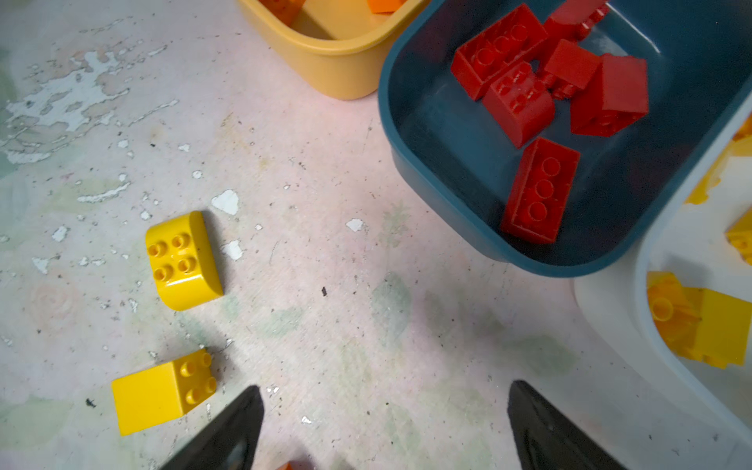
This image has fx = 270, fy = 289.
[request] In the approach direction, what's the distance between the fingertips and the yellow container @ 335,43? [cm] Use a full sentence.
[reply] To be level with the yellow container @ 335,43, the gripper must still advance 11.8 cm.
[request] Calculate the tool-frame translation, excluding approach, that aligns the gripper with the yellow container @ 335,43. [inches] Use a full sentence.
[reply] The sideways and vertical offset from the gripper's axis to the yellow container @ 335,43 is 0.9 in to the left and 4.5 in up.
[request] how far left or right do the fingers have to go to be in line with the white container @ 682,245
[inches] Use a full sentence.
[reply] The lateral move that lines the hand up with the white container @ 682,245 is 9.3 in to the right.
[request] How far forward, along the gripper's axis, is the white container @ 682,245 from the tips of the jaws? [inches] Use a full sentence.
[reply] To be level with the white container @ 682,245, the gripper must still advance 4.7 in.
